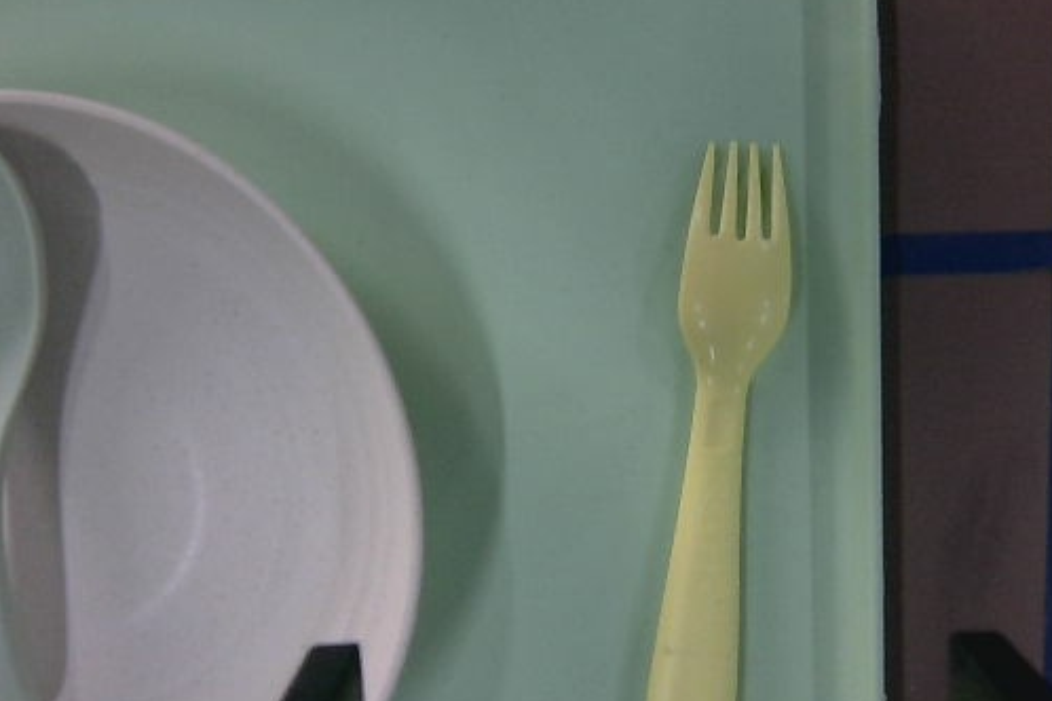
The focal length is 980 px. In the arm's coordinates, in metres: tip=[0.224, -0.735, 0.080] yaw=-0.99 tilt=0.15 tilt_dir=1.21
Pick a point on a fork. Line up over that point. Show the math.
Fork: pixel (738, 267)
Going straight down, the gripper lands at: (658, 558)
Gap right in the image ≈ 0.019 m
Gap up in the image ≈ 0.069 m
Image right, in the arm's axes = (cos(yaw), sin(yaw)) = (cos(-0.99), sin(-0.99)) = (0.549, -0.836)
Image up, in the arm's axes = (-sin(yaw), cos(yaw)) = (0.836, 0.549)
Move = gap right × image right + gap up × image up = 0.019 × (0.549, -0.836) + 0.069 × (0.836, 0.549) = (0.068, 0.022) m
New position = tip + move = (0.224, -0.735) + (0.068, 0.022) = (0.292, -0.713) m
Length of the move = √(0.068² + 0.022²) = 0.071 m
Lined up before the move (within 0.02 m)? 0.071 ≥ 0.02, so no
